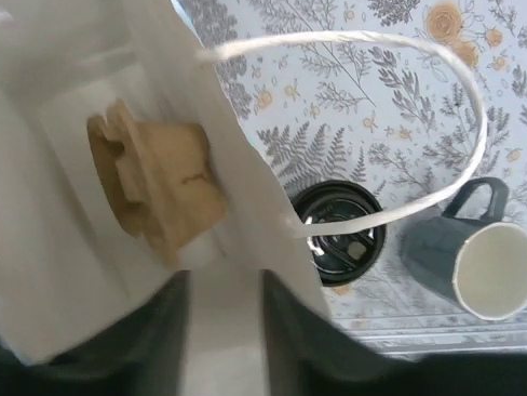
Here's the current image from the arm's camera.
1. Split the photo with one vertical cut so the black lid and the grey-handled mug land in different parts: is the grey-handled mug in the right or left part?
right
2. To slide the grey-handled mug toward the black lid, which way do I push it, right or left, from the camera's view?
left
